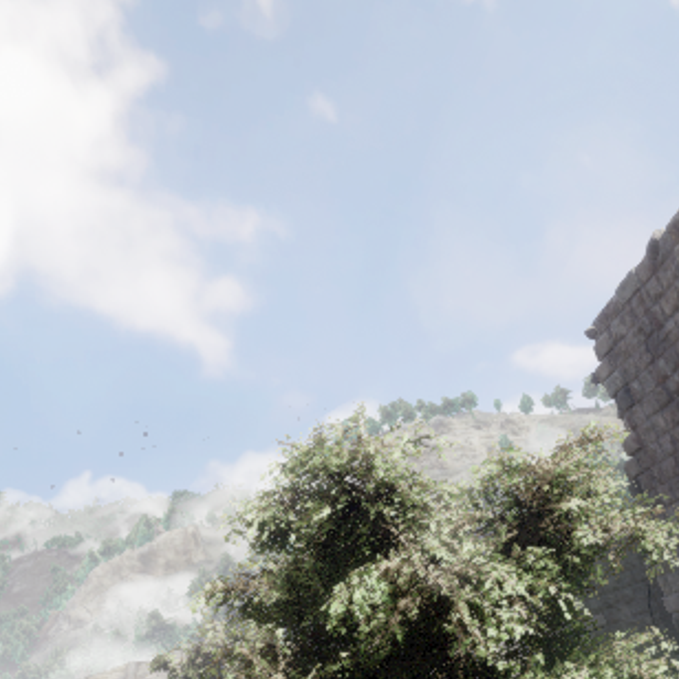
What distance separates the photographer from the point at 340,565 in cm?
780

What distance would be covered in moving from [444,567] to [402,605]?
59 cm

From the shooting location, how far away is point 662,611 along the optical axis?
24.1 meters

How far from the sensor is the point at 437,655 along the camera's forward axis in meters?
7.20

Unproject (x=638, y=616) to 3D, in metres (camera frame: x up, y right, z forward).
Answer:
(-7.94, 8.50, 18.69)

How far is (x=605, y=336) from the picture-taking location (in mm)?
14680

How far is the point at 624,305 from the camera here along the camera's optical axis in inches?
546

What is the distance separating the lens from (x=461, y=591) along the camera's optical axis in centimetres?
572

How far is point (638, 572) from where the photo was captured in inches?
759

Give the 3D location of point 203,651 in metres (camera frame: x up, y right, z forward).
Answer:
(-9.69, -4.16, 20.42)

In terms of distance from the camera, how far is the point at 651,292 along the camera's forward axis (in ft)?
42.7

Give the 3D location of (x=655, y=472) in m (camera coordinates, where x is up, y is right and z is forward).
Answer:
(-2.81, 6.44, 13.87)

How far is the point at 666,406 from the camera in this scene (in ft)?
43.2
